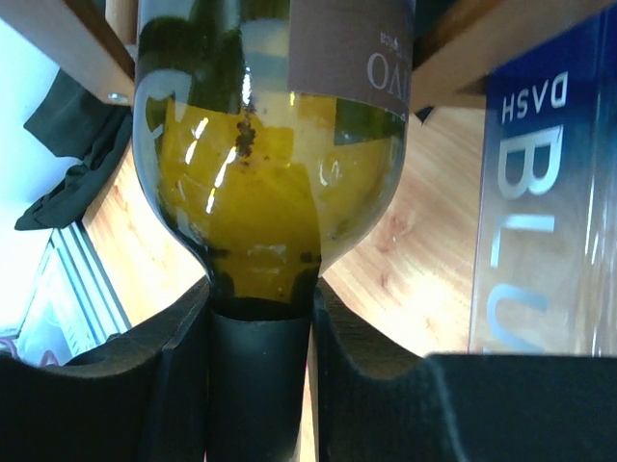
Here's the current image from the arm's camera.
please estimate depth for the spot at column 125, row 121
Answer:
43.7 cm
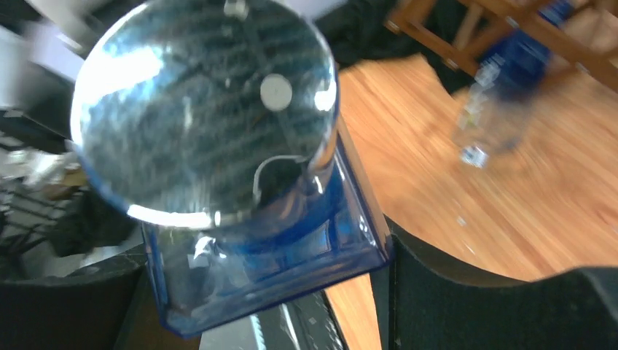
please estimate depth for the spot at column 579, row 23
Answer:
44.0 cm
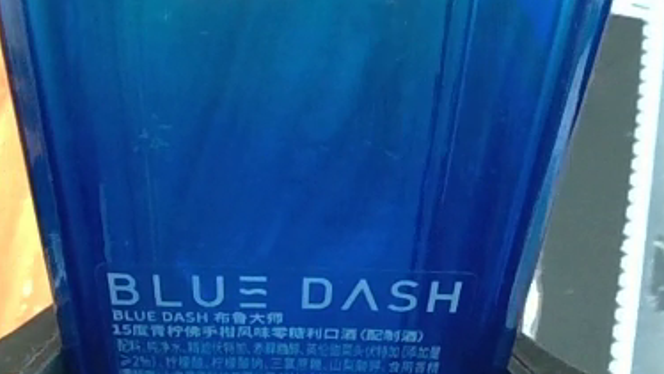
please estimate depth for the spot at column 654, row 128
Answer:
51.0 cm
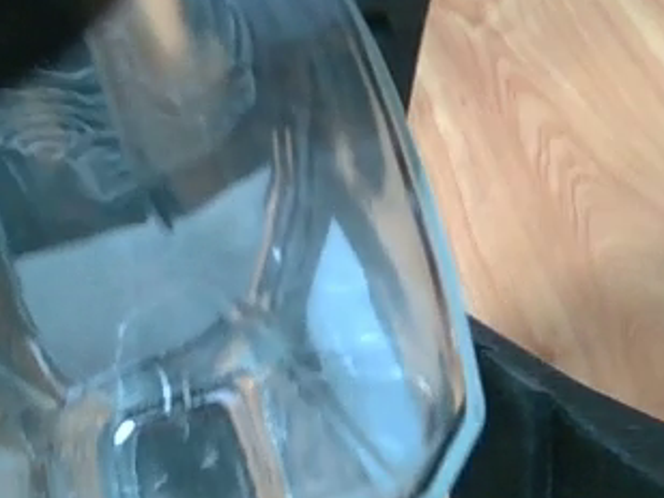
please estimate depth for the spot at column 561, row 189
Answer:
50.0 cm
